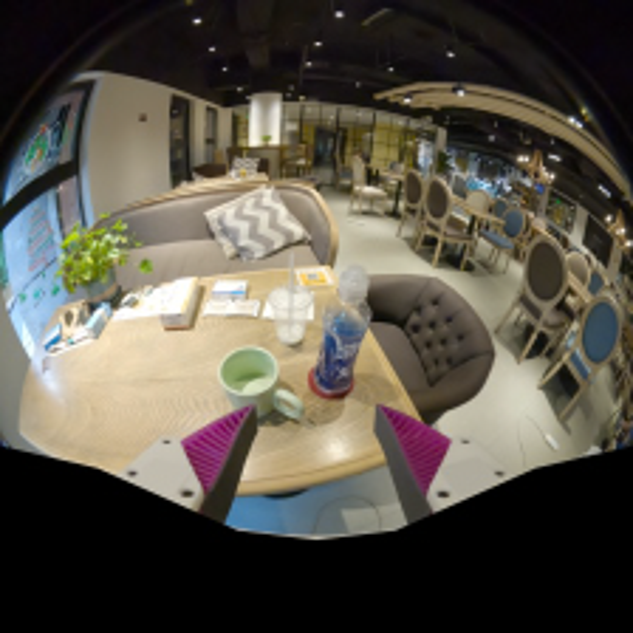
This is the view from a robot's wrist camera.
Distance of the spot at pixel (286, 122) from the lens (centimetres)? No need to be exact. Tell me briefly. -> Somewhere near 454cm.
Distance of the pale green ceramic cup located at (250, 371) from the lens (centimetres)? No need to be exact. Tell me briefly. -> Somewhere near 44cm.
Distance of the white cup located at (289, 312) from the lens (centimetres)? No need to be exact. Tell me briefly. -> Somewhere near 47cm.
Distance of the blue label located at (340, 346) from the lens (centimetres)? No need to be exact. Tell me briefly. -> Somewhere near 34cm.
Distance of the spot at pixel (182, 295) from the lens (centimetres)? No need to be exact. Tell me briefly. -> Somewhere near 57cm.
